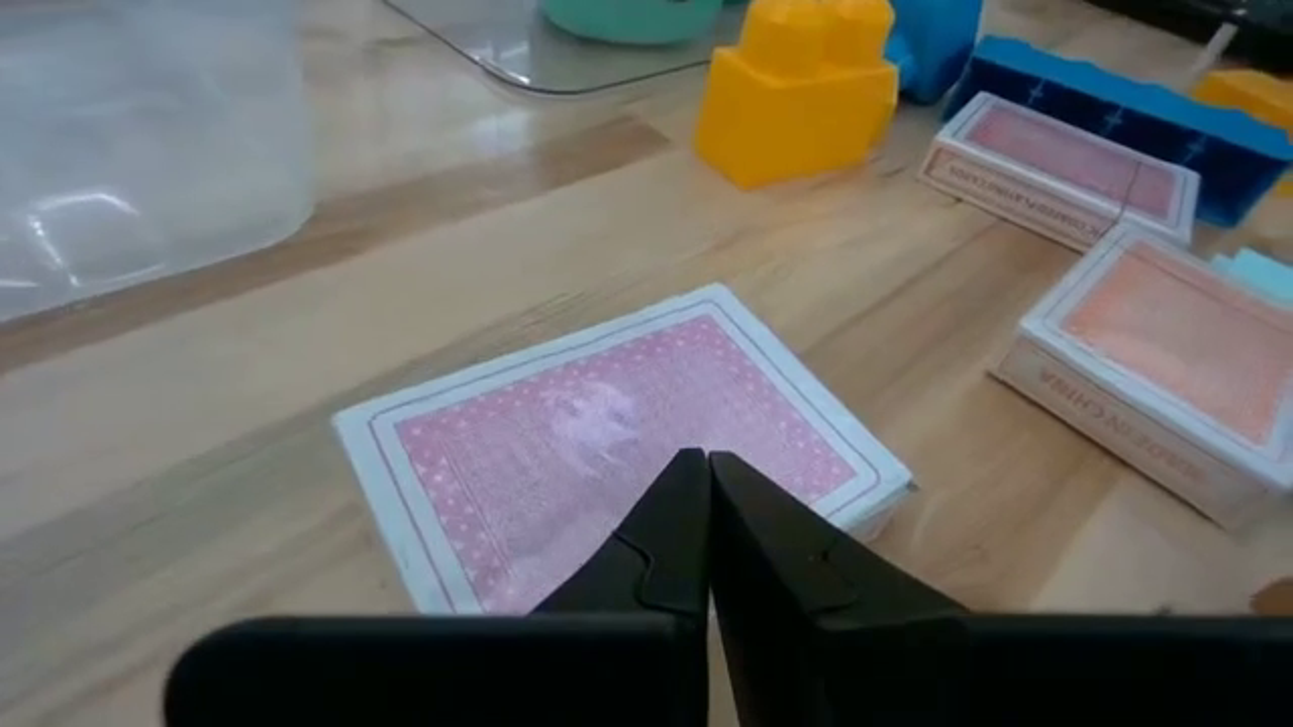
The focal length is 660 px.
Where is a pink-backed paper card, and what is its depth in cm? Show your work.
Pixel: (510, 455)
Edges: (388, 541), (826, 392)
Apparent size = sqrt((826 - 388)**2 + (541 - 392)**2) = 463 px
Actual size ~ 9.0 cm
Depth = focal length * actual size / apparent size = 660 * 9.0 / 463 = 12.8 cm
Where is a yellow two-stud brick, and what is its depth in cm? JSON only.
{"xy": [801, 91], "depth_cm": 21.7}
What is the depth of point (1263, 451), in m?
0.151
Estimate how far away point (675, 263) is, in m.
0.199
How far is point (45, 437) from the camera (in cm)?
13.1
